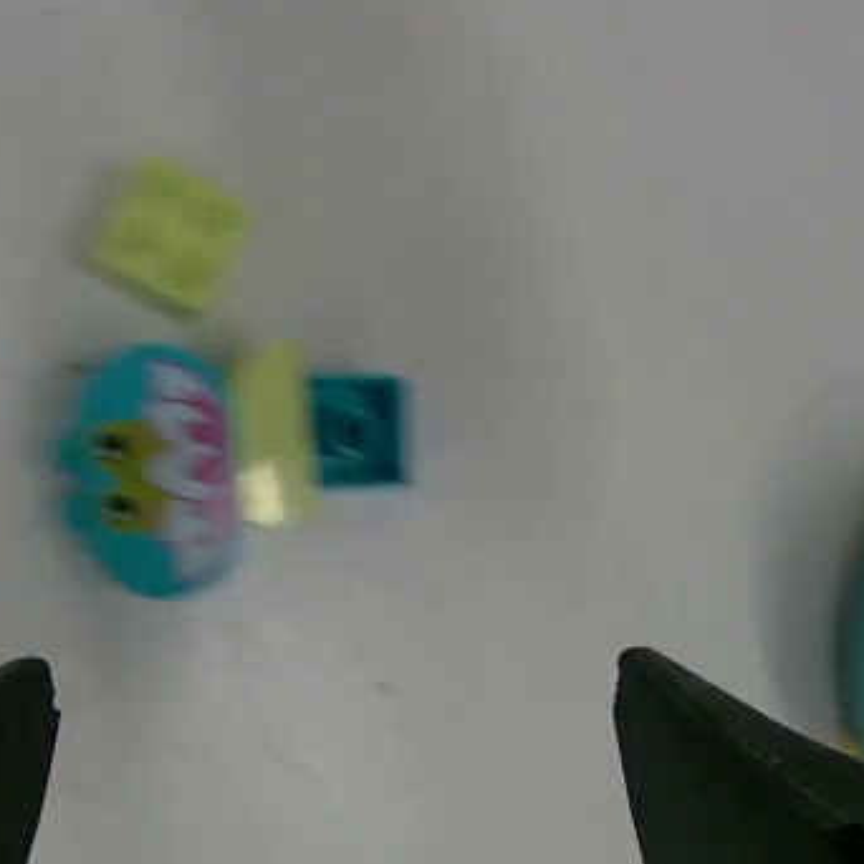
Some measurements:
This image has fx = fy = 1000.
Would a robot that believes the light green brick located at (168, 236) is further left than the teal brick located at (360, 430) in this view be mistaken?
No
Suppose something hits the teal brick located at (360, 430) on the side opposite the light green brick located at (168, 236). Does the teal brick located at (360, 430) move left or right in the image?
Left
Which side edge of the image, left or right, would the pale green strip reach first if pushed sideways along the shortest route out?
Left
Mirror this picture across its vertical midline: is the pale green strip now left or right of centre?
Right
